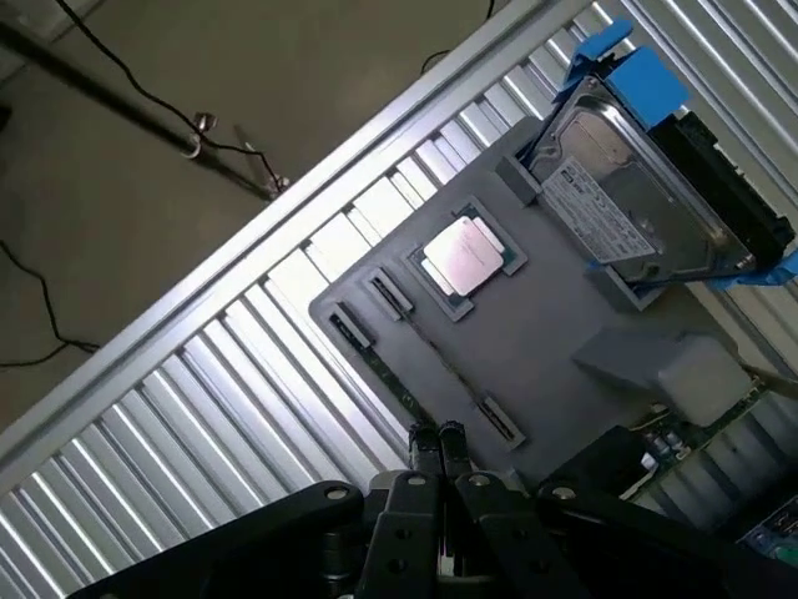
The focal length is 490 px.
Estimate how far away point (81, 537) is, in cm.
35.3
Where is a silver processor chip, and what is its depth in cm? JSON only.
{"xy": [466, 256], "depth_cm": 31.9}
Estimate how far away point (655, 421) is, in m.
0.284
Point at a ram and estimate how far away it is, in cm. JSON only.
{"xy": [389, 378], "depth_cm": 32.3}
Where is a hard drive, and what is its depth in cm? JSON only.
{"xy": [630, 195], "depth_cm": 21.5}
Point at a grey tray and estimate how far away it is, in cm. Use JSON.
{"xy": [549, 312], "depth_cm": 32.8}
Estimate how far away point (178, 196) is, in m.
1.229
